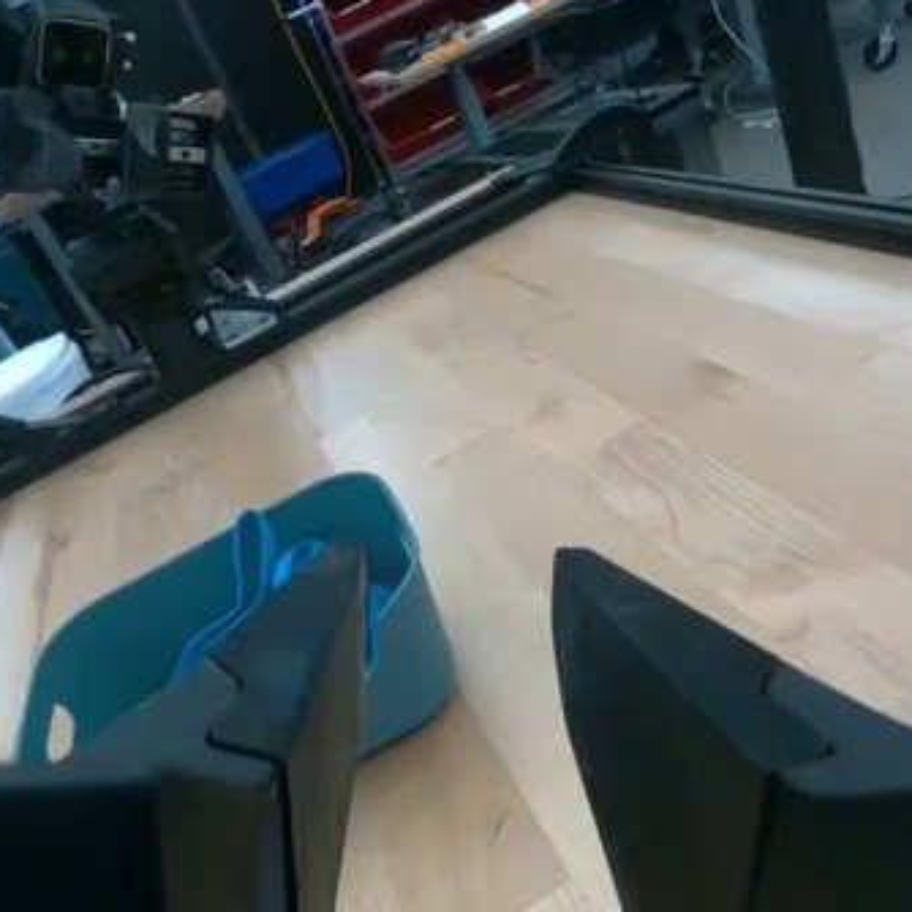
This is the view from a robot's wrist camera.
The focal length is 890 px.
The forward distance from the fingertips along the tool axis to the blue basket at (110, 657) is 21.3 centimeters.
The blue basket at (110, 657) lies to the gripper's left.
